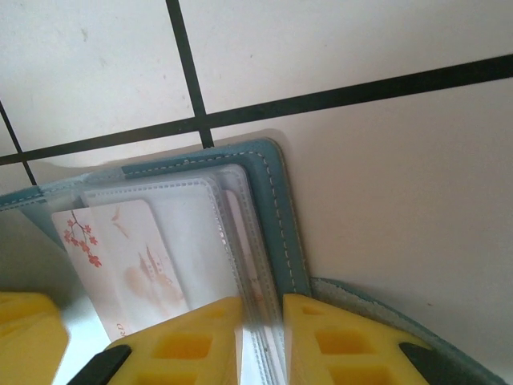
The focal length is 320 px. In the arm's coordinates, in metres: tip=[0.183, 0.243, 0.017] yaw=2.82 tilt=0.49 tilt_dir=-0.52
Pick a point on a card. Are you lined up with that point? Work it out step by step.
Card: at (116, 250)
Going straight down, the gripper lands at: (263, 312)
Error right in the image ≈ -0.056 m
Error up in the image ≈ 0.009 m
Image right, in the arm's axes = (cos(yaw), sin(yaw)) = (cos(2.82), sin(2.82)) = (-0.949, 0.316)
Image up, in the arm's axes = (-sin(yaw), cos(yaw)) = (-0.316, -0.949)
Move = error right * image right + error up * image up = -0.056 * (-0.949, 0.316) + 0.009 * (-0.316, -0.949) = (0.050, -0.026) m
Target = tip + move = (0.183, 0.243) + (0.050, -0.026) = (0.233, 0.217) m
Distance to move = sqrt(0.050^2 + (-0.026)^2) = 0.056 m
Lined up (within 0.02 m)? 0.056 >= 0.02, so no
